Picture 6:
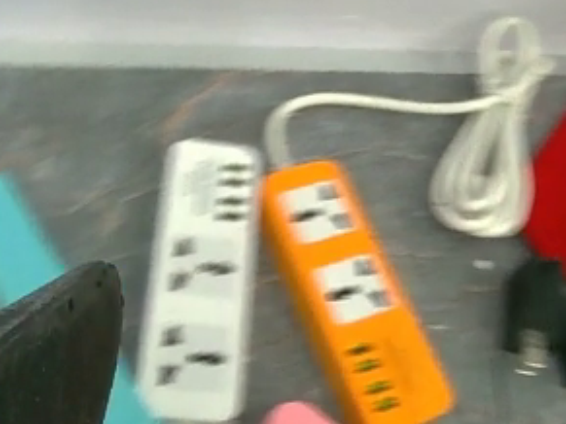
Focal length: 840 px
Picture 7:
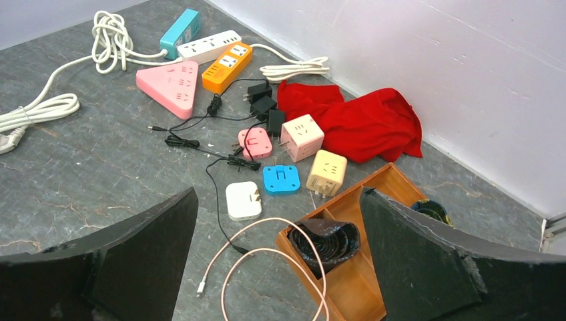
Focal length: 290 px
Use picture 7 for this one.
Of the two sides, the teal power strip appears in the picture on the left.
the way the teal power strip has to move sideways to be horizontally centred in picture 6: right.
